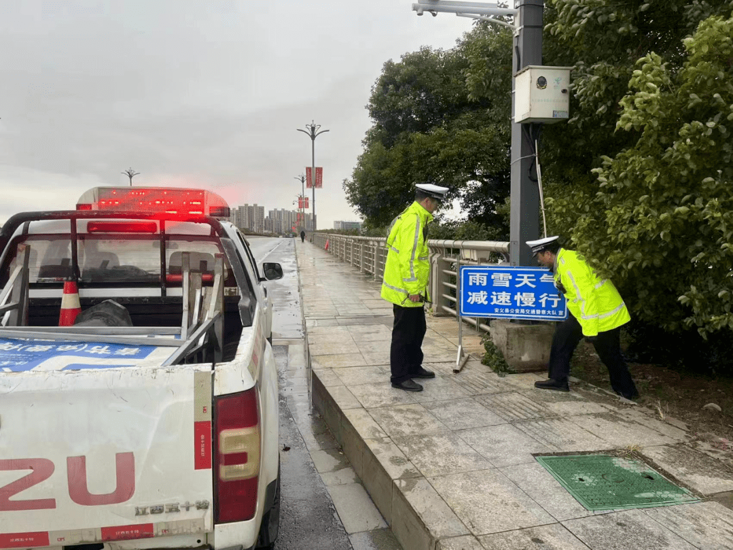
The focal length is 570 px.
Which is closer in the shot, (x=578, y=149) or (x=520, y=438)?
(x=520, y=438)

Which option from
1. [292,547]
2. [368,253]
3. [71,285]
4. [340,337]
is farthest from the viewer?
[368,253]

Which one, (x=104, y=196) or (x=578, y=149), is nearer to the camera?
(x=104, y=196)

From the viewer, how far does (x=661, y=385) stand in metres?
5.62

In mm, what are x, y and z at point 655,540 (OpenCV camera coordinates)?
(1350, 1239, 2669)

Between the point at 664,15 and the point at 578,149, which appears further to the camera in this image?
the point at 578,149

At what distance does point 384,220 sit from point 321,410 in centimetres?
1708

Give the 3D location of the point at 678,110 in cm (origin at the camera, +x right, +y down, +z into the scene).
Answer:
(213, -112, 390)

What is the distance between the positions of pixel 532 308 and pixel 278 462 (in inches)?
146

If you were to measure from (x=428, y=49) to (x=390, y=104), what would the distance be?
267cm

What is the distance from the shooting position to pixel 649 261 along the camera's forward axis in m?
4.17

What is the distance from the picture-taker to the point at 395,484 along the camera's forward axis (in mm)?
3254

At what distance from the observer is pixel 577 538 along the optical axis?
2.70 meters

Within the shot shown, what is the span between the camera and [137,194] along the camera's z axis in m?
4.04

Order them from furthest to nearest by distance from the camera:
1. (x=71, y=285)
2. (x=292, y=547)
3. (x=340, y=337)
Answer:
(x=340, y=337) → (x=71, y=285) → (x=292, y=547)

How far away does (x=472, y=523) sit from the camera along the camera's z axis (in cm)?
284

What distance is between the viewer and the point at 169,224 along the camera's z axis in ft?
14.4

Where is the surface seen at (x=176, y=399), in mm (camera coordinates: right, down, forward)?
(-616, 403, 1855)

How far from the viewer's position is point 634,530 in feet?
9.07

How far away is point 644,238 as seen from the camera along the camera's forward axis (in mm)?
4175

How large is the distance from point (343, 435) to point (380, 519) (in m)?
1.13

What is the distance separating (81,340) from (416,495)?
1.91m

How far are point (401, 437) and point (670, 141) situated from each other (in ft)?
9.13
